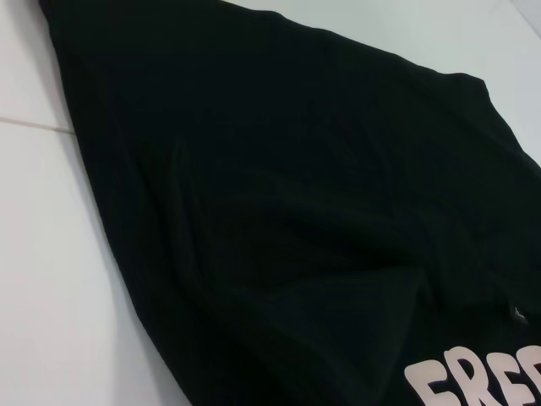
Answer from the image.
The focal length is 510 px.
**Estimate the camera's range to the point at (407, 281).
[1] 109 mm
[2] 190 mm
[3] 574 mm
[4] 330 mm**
4

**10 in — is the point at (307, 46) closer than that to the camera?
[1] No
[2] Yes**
1

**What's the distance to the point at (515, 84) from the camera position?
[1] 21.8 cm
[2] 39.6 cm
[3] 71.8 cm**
3

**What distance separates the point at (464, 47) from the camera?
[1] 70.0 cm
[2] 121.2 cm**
1

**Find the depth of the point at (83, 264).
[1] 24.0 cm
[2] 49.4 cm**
1

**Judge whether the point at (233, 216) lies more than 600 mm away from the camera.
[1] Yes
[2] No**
2

